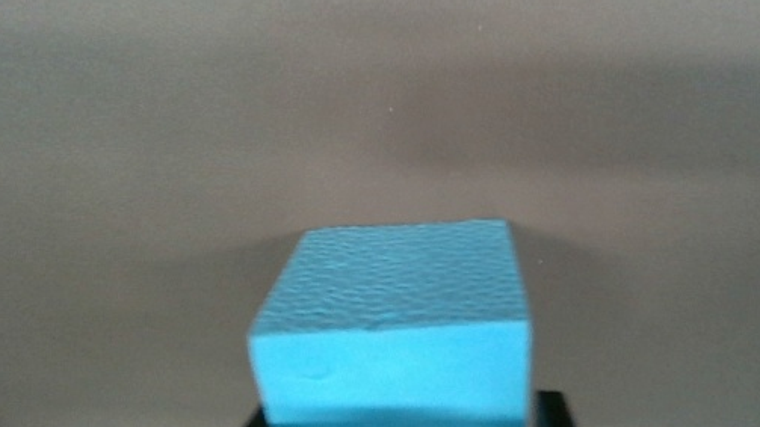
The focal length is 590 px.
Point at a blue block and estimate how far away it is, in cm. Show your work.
Position in the image: (390, 334)
Opposite edges: (261, 395), (528, 380)
Size in pixels = sqrt((528 - 261)^2 + (395 - 380)^2) = 267 px
Real size: about 5.6 cm
Depth = focal length * real size / size in pixels = 590 * 5.6 / 267 = 12.4 cm
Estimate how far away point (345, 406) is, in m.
0.12
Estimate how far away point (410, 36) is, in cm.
15.2
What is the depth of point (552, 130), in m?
0.16
